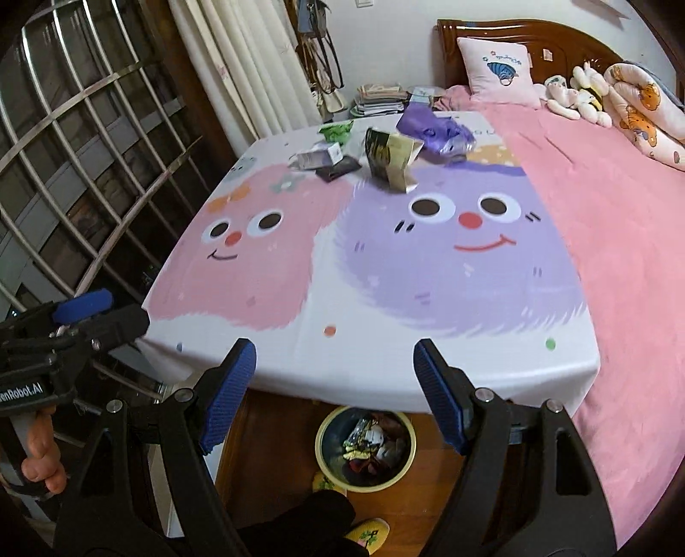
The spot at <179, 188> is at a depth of 31.6 inches.
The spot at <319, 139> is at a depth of 25.4 inches.
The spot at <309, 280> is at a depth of 13.6 inches.
